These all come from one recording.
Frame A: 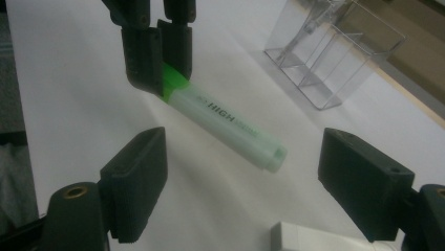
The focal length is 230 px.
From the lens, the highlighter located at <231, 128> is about 140 millimetres away.
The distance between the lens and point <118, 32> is 264 millimetres.
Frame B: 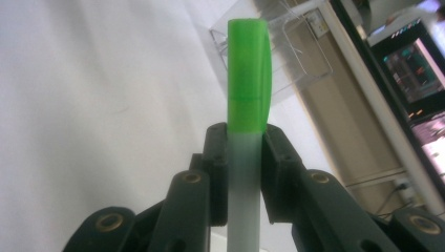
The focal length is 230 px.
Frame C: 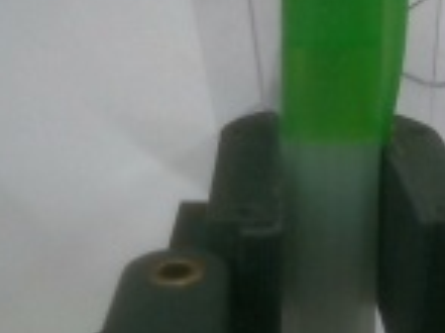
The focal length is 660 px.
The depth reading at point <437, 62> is 246 millimetres.
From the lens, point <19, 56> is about 401 millimetres away.
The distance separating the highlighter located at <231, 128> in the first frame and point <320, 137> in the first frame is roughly 157 millimetres.
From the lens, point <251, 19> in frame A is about 394 millimetres away.
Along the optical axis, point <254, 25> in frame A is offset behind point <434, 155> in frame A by 79 millimetres.
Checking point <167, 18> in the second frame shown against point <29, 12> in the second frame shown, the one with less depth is point <29, 12> in the second frame shown.
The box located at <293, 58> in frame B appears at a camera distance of 237 millimetres.
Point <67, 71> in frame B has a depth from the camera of 146 millimetres.
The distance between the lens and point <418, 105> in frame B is 1542 millimetres.
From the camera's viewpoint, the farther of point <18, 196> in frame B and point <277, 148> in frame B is point <18, 196> in frame B.
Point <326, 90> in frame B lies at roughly 1626 millimetres from the camera.
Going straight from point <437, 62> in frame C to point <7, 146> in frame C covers 212 millimetres.
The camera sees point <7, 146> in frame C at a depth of 336 millimetres.
